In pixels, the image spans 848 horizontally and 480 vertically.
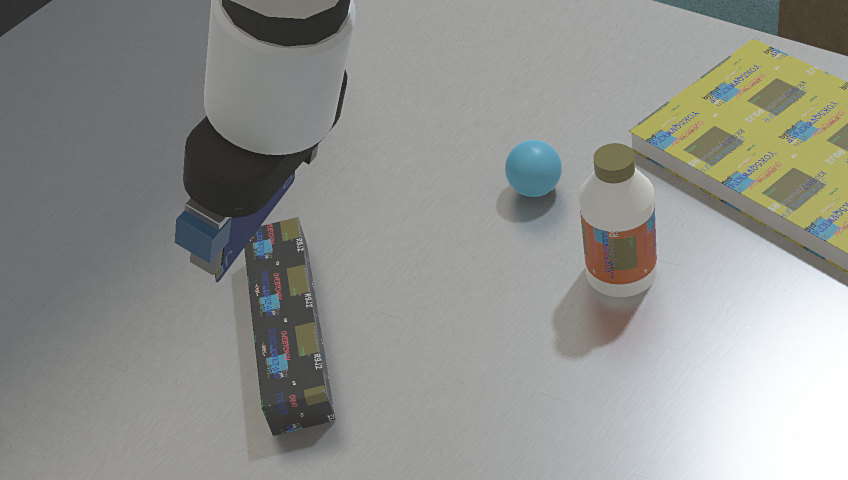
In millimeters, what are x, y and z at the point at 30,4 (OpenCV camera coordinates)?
(-446, -267, 1417)

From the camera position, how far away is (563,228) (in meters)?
1.05

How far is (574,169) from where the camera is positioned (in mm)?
1099

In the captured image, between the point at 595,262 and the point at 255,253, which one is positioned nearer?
the point at 595,262

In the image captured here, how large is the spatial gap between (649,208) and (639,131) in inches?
6.73

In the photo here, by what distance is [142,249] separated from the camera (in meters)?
1.11

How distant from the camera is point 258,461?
93.1 centimetres

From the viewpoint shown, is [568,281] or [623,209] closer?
[623,209]

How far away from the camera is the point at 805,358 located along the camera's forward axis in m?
0.92

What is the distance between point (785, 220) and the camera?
3.259 ft

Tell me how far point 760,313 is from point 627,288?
0.336 ft

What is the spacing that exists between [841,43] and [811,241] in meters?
1.56

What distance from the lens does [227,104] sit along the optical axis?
63.5 centimetres

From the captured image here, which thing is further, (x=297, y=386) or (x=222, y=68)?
(x=297, y=386)

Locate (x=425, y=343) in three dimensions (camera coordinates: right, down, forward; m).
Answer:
(0.001, 0.082, 0.986)

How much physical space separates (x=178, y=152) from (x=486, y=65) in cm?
31.1

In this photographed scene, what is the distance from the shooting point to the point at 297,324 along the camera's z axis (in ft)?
3.19
